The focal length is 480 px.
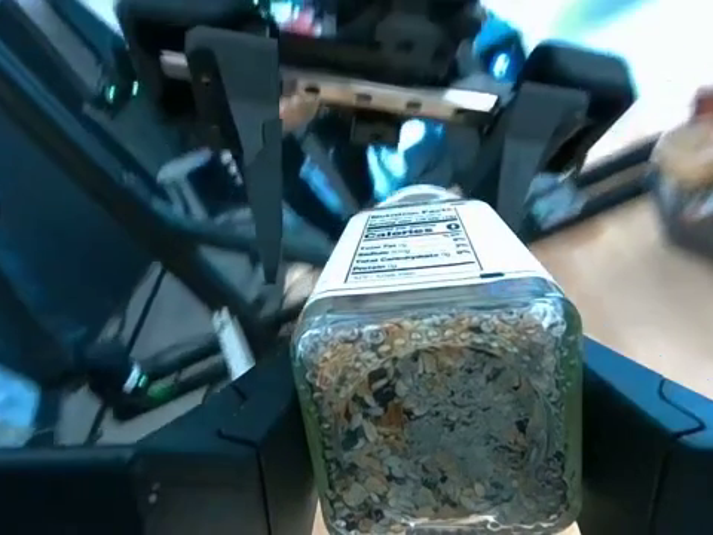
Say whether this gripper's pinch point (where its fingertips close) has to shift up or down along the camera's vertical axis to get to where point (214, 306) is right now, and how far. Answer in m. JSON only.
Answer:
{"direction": "down", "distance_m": 0.031}

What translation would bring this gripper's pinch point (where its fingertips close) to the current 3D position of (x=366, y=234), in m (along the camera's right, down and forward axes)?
(-0.017, -0.026, 0.005)

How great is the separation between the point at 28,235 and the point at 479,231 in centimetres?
321.9

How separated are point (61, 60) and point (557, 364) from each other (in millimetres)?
3350

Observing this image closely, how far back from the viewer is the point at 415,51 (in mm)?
178

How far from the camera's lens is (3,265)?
63.1 cm

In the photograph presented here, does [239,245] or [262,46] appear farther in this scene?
[239,245]

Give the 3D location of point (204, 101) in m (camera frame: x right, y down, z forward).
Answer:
(-0.054, -0.059, 0.175)

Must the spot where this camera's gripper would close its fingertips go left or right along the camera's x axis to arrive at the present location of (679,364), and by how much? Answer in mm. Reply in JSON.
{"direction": "right", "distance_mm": 254}

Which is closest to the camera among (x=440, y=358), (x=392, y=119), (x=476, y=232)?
(x=440, y=358)

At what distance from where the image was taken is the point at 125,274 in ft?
10.758

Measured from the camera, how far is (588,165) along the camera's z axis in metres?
0.598

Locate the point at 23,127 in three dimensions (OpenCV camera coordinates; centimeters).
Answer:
(-30.9, -13.1, 47.2)

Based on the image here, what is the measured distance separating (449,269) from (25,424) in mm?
2841

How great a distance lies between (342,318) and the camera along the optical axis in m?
0.075

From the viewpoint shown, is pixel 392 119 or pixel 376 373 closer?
pixel 376 373

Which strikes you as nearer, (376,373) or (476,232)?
(376,373)

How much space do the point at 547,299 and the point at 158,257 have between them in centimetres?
55.6

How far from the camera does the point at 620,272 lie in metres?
0.482

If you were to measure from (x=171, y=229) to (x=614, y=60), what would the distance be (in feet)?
1.567

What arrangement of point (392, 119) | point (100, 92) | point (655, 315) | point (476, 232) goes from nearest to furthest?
1. point (476, 232)
2. point (392, 119)
3. point (655, 315)
4. point (100, 92)

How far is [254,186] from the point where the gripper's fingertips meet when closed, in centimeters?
8.6

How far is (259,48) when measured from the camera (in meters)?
0.157

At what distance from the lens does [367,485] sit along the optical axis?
78 mm

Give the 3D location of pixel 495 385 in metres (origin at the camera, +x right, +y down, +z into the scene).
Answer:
(0.021, 0.018, 0.073)

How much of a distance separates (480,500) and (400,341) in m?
0.031

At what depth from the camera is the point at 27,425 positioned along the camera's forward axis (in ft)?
7.741
